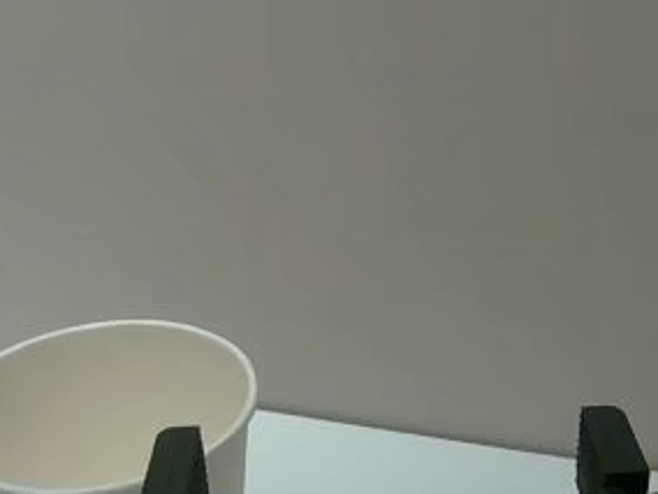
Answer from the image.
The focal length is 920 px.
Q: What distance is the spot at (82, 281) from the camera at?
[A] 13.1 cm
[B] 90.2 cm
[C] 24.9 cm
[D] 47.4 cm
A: D
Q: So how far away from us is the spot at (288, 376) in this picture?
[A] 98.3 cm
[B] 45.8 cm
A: B
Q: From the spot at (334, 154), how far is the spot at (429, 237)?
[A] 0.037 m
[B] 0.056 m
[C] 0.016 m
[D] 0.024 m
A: B
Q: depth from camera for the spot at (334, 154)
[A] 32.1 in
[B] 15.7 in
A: B
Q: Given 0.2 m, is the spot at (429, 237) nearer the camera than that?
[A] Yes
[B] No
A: B
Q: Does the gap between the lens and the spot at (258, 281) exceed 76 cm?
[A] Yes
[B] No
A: B
